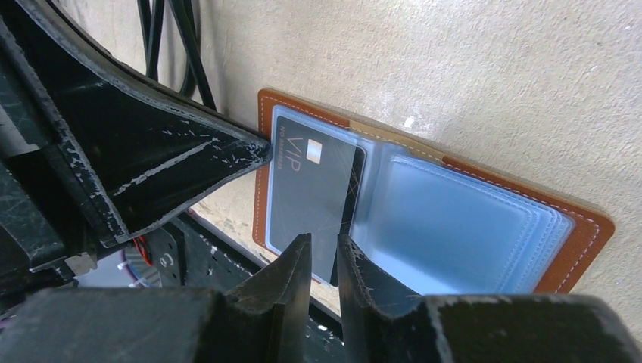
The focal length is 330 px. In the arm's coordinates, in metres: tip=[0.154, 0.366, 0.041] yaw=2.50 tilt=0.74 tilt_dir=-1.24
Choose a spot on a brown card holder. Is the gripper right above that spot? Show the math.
Brown card holder: at (593, 230)
Spot straight below the gripper: (350, 223)
Offset right in the picture: about 0.092 m
Offset up in the picture: about 0.027 m, after correcting for the viewing angle (in raw pixels, the point is below the landing spot)
Picture right, in the arm's axes = (cos(yaw), sin(yaw)) = (cos(2.50), sin(2.50)) = (-0.801, 0.598)
Picture up, in the arm's axes = (-sin(yaw), cos(yaw)) = (-0.598, -0.801)
Move = offset right * picture right + offset up * picture up = 0.092 * (-0.801, 0.598) + 0.027 * (-0.598, -0.801) = (-0.090, 0.033) m
Target = tip + move = (0.154, 0.366) + (-0.090, 0.033) = (0.064, 0.399) m
Distance to move = sqrt((-0.090)^2 + 0.033^2) = 0.096 m
Lined up (within 0.02 m)? 0.096 >= 0.02, so no
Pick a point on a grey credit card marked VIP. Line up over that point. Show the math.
Grey credit card marked VIP: at (315, 178)
Spot straight below the gripper: (350, 223)
Offset right in the picture: about -0.021 m
Offset up in the picture: about 0.020 m
Picture right, in the arm's axes = (cos(yaw), sin(yaw)) = (cos(2.50), sin(2.50)) = (-0.801, 0.598)
Picture up, in the arm's axes = (-sin(yaw), cos(yaw)) = (-0.598, -0.801)
Move = offset right * picture right + offset up * picture up = -0.021 * (-0.801, 0.598) + 0.020 * (-0.598, -0.801) = (0.005, -0.029) m
Target = tip + move = (0.154, 0.366) + (0.005, -0.029) = (0.159, 0.337) m
Distance to move = sqrt(0.005^2 + (-0.029)^2) = 0.029 m
Lined up before moving (within 0.02 m)? 0.029 >= 0.02, so no
